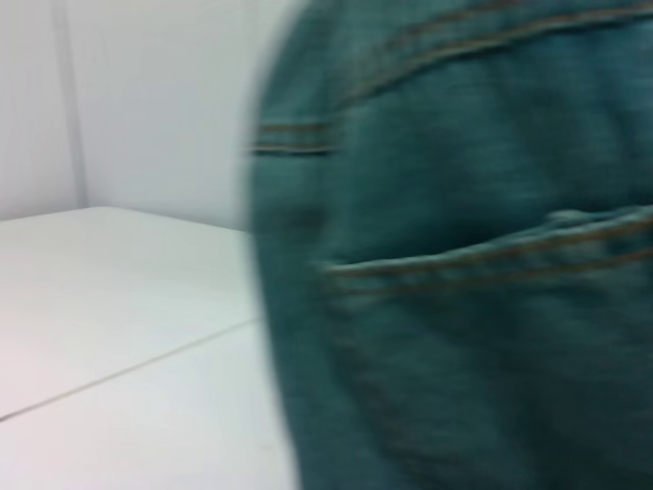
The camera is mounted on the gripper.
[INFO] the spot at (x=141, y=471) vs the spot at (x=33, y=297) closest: the spot at (x=141, y=471)
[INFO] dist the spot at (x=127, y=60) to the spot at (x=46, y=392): 677mm
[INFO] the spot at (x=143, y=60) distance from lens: 948mm
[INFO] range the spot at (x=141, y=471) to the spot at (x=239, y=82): 629mm
